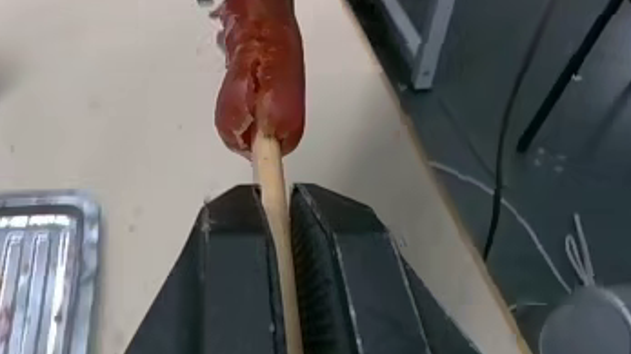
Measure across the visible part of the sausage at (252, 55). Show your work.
Actual span ≈ 1.5 cm
Edges: (226, 55), (302, 55)
Span in the image = 302 - 226 = 76 px
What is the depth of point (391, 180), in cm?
37.0
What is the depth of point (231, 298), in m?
0.068
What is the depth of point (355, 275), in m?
0.071
